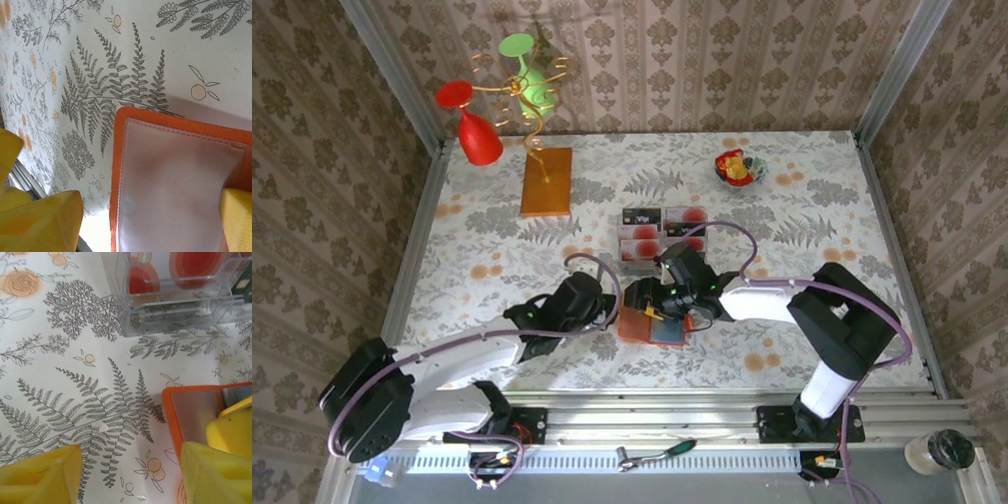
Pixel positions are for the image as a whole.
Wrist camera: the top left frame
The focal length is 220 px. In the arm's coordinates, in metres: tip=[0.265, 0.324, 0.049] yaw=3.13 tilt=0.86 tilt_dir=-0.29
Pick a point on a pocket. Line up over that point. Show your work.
Pocket: pixel (150, 224)
Going straight down, the gripper lands at: (173, 187)
Error right in the picture ≈ -0.013 m
Error up in the picture ≈ -0.025 m
Picture right, in the arm's axes = (cos(yaw), sin(yaw)) = (cos(3.13), sin(3.13)) = (-1.000, 0.012)
Picture up, in the arm's axes = (-sin(yaw), cos(yaw)) = (-0.012, -1.000)
Move = error right × picture right + error up × picture up = -0.013 × (-1.000, 0.012) + (-0.025) × (-0.012, -1.000) = (0.013, 0.025) m
Target = tip + move = (0.265, 0.324) + (0.013, 0.025) = (0.278, 0.349) m
Length of the move = √(0.013² + 0.025²) = 0.028 m
Lined up already (within 0.02 m)? 0.028 ≥ 0.02, so no
